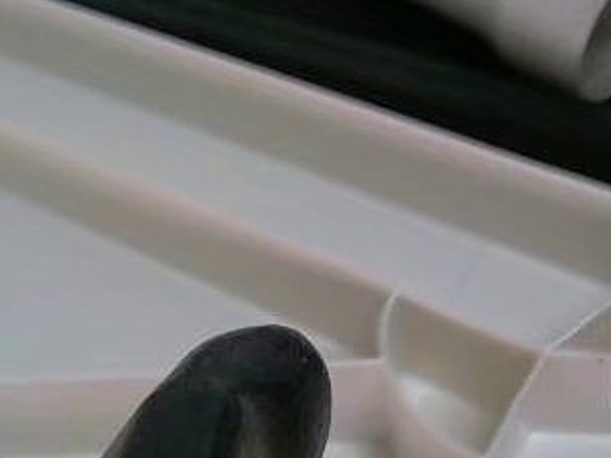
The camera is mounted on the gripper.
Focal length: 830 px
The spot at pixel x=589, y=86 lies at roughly 231 millimetres from the camera.
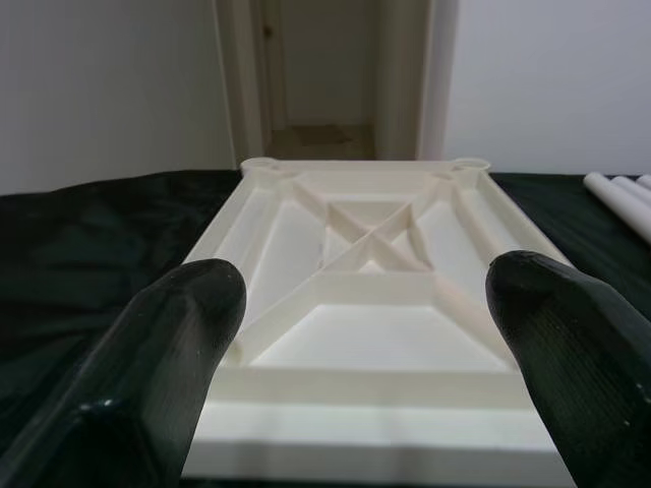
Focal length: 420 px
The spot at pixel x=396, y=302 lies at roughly 324 millimetres from the camera.
